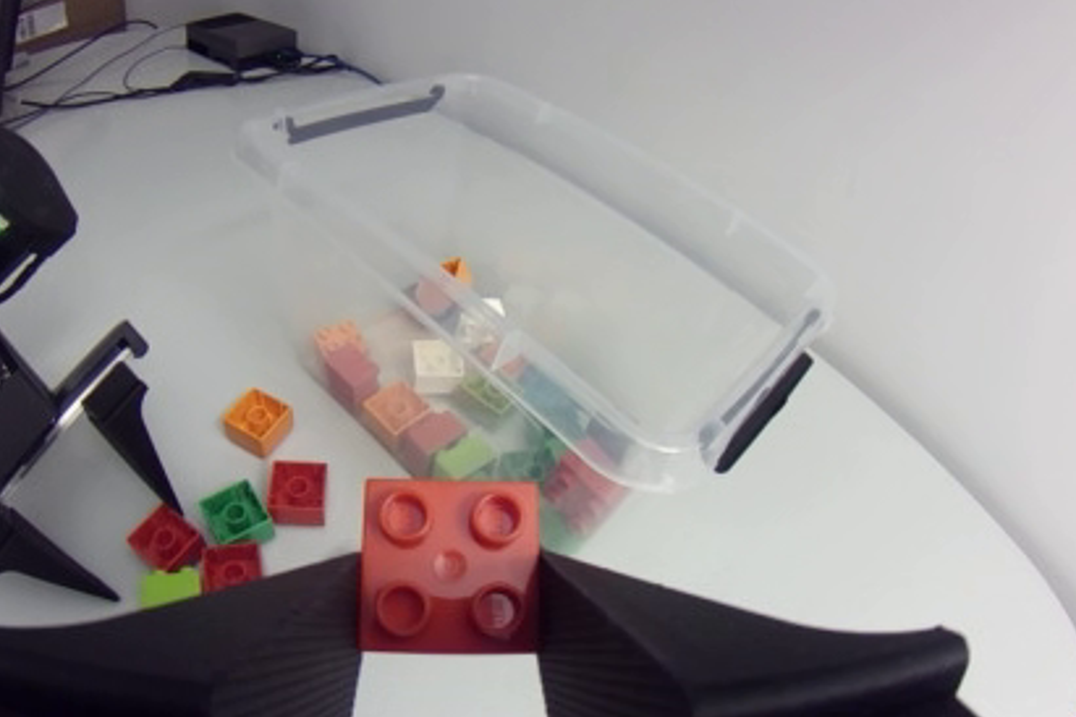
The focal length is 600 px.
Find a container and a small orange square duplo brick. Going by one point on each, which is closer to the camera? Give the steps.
Container: at (624, 307), depth: about 35.7 cm
Small orange square duplo brick: at (448, 540), depth: about 9.6 cm
Depths: 9.6 < 35.7
Closer to the camera: small orange square duplo brick
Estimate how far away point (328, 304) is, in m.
0.320
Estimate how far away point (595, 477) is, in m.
0.218
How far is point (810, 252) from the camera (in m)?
0.486
